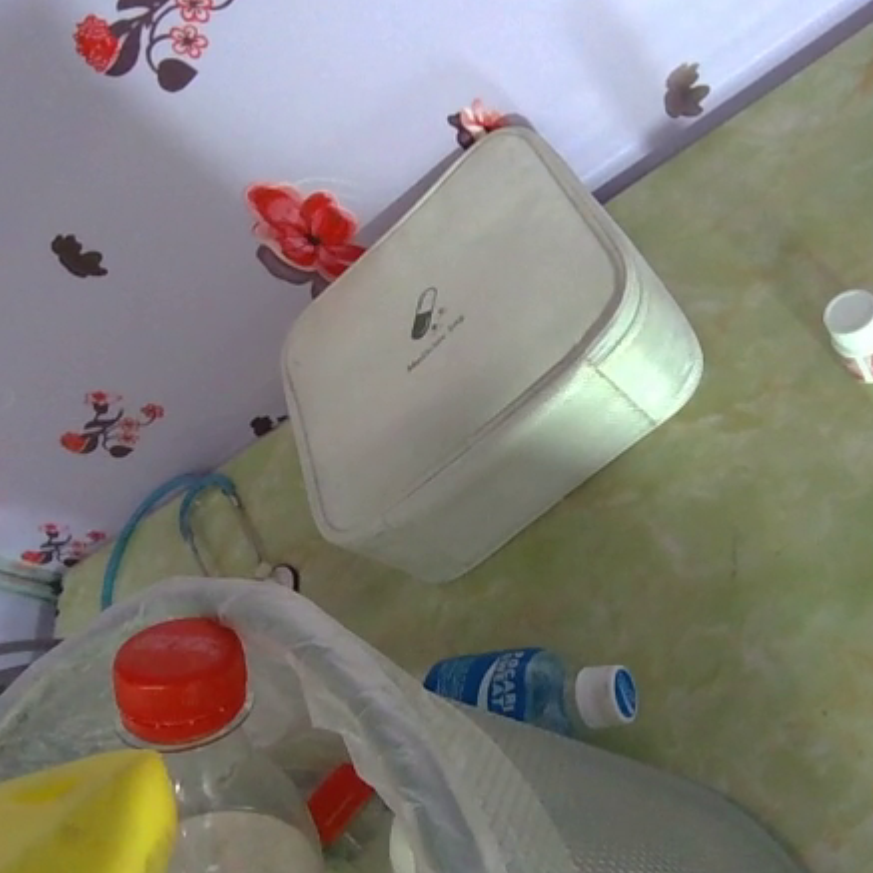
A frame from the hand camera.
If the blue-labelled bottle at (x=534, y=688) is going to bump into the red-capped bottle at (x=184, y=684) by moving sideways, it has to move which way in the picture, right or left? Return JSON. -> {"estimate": "left"}
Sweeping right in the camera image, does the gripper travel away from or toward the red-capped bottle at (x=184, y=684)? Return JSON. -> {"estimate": "away from"}
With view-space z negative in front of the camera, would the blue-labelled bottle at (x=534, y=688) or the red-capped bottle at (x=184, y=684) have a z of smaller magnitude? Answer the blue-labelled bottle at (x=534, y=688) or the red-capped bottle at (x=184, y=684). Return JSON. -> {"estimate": "the red-capped bottle"}
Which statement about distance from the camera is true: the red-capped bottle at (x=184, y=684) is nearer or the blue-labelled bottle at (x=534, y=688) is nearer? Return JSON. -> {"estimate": "the red-capped bottle is nearer"}
